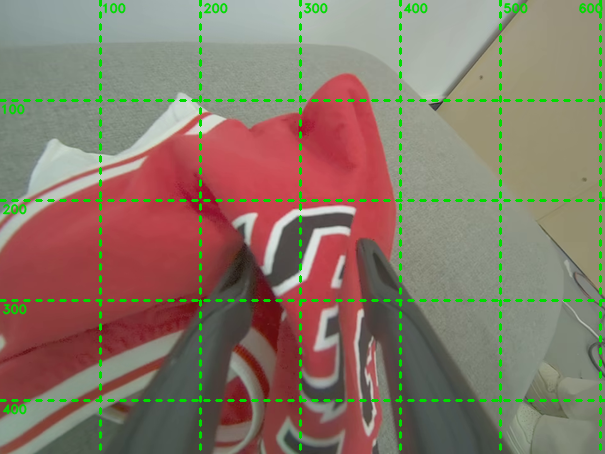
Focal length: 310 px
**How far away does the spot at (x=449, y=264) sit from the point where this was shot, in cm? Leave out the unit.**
31

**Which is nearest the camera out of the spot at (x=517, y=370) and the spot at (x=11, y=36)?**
spot at (x=517, y=370)

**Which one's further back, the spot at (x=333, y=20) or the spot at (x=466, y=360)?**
spot at (x=333, y=20)

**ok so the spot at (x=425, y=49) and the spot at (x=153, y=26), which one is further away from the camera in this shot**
spot at (x=425, y=49)

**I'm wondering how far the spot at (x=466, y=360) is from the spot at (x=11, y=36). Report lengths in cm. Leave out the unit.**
59

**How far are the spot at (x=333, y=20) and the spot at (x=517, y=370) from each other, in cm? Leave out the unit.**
66

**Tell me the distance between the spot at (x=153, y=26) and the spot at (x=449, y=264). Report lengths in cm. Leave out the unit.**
50

